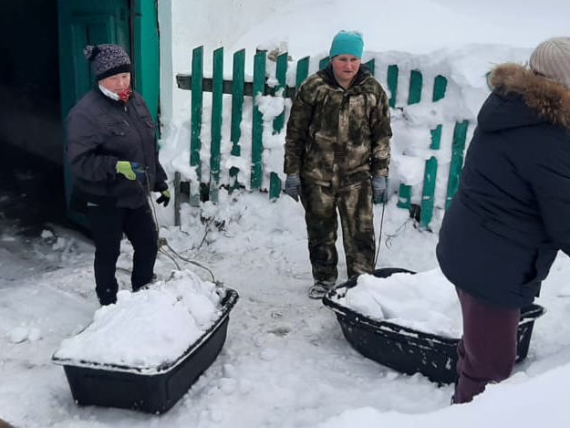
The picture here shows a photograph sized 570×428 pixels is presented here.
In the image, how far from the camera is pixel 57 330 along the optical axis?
14.6 ft

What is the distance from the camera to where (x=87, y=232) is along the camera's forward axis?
6.18m

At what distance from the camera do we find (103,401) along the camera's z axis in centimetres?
353

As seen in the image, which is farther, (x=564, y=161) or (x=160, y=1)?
(x=160, y=1)

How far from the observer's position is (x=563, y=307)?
4.72 m

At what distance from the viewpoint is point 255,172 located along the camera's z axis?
589cm

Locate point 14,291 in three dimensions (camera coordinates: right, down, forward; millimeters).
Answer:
(-1998, 572, 5016)

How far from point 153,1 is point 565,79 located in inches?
152

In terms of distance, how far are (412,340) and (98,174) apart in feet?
6.57

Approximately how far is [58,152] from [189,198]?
11.0 ft

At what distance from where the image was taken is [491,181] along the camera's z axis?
2709 millimetres

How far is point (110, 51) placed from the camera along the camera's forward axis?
12.9 feet

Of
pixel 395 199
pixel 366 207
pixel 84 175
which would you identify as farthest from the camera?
pixel 395 199

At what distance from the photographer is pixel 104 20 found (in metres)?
5.58

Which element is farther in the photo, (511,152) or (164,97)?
(164,97)

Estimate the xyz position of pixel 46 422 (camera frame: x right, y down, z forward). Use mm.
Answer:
(-1225, 1070, 3506)

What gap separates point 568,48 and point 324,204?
241 centimetres

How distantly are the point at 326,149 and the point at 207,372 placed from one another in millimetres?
1671

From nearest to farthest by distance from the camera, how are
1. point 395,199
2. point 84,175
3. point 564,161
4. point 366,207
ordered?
point 564,161 < point 84,175 < point 366,207 < point 395,199

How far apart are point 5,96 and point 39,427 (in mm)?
7048

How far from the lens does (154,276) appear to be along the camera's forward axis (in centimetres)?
498

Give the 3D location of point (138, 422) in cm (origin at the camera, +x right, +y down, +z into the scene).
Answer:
(-75, 106, 349)

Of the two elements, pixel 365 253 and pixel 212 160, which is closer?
pixel 365 253
